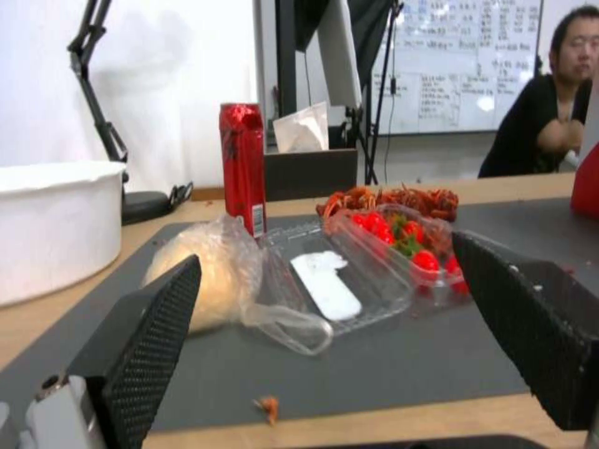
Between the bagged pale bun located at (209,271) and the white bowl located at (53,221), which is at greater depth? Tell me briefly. Farther: the white bowl
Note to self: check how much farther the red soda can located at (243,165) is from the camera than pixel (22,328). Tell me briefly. It's 0.126 metres deeper.
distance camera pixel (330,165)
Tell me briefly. Around 0.666 metres.
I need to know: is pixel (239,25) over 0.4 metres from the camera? Yes.
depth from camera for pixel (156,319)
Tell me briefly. Pixel (156,319) sits about 0.088 metres away.
